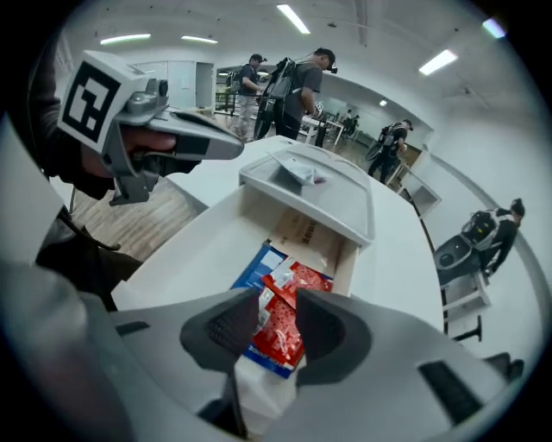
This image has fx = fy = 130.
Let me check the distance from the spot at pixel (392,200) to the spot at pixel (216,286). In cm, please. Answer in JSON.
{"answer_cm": 64}
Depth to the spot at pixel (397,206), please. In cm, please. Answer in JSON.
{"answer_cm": 40}
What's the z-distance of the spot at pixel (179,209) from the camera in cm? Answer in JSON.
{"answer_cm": 108}
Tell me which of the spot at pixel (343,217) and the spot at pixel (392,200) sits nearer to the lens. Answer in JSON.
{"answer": "spot at pixel (343,217)"}
